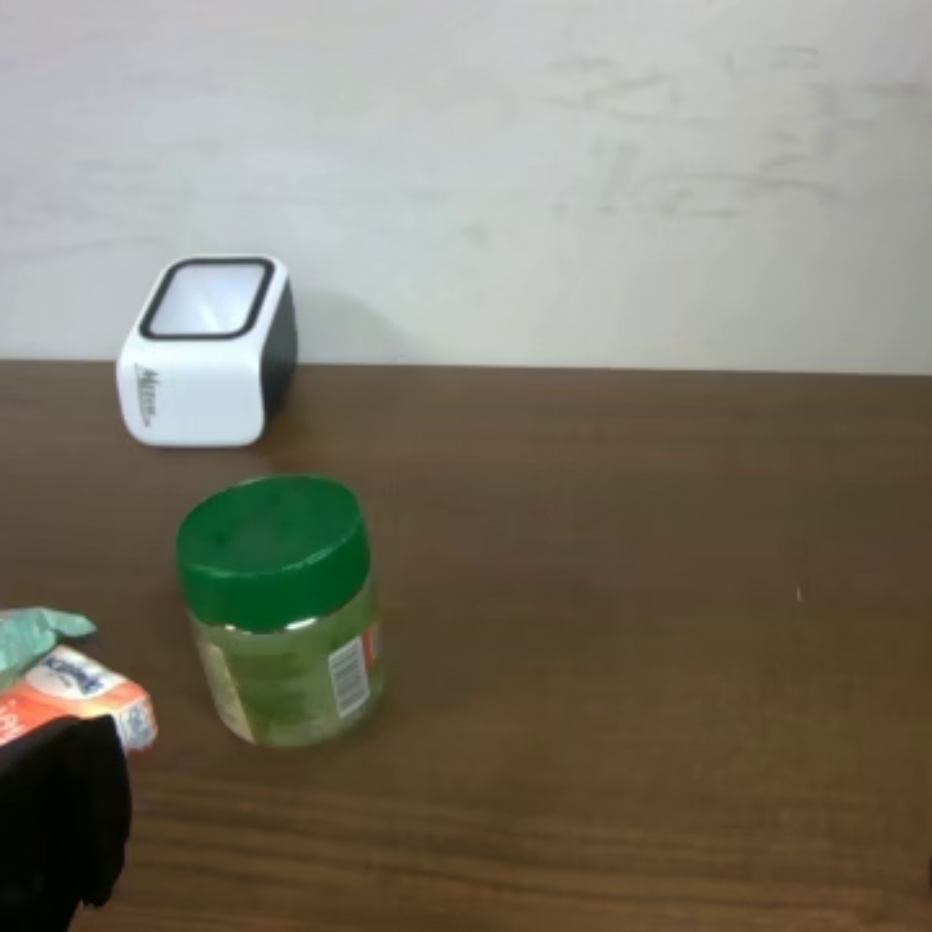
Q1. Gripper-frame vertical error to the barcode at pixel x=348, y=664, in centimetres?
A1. Move 12.1 centimetres down.

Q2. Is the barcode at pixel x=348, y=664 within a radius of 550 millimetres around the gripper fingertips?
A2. yes

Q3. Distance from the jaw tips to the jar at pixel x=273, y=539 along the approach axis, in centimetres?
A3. It's 18.0 centimetres.

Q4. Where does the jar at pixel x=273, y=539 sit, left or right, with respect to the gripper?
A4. Left, no doubt.

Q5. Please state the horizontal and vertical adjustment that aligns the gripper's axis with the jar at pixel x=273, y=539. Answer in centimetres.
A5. Shift 8.7 centimetres left and 7.3 centimetres down.

